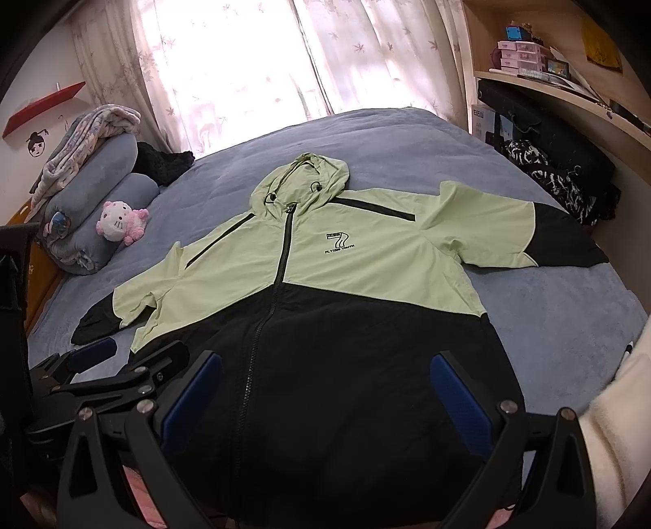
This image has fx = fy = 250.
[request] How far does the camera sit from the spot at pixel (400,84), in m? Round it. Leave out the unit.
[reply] 1.01
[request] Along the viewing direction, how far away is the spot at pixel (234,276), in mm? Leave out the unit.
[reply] 423
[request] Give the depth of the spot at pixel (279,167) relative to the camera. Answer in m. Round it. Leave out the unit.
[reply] 0.70
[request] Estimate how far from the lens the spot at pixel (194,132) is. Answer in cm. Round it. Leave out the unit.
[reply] 118
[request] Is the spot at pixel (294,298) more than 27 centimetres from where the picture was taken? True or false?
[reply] True
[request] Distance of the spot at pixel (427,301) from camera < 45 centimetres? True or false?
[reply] True
